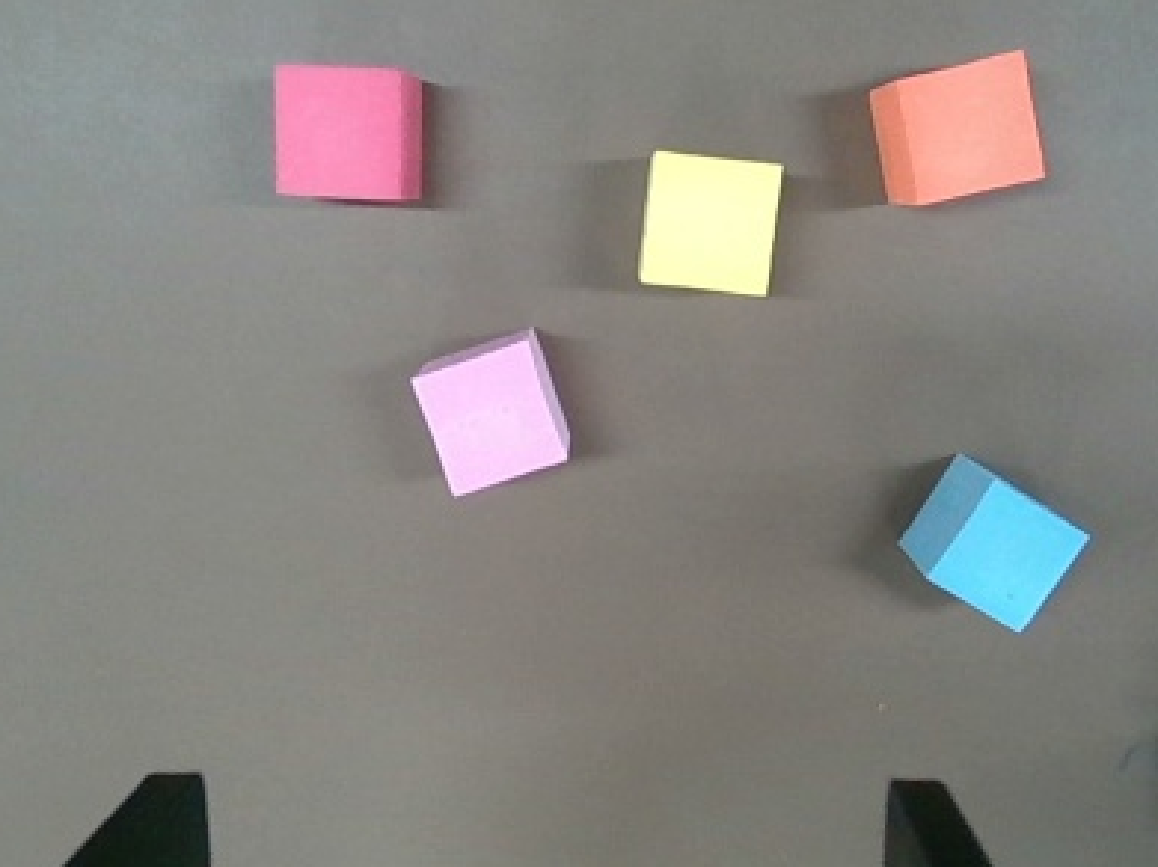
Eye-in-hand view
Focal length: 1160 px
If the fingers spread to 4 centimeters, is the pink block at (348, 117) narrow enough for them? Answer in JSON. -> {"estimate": false}
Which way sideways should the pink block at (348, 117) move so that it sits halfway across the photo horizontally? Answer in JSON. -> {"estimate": "right"}
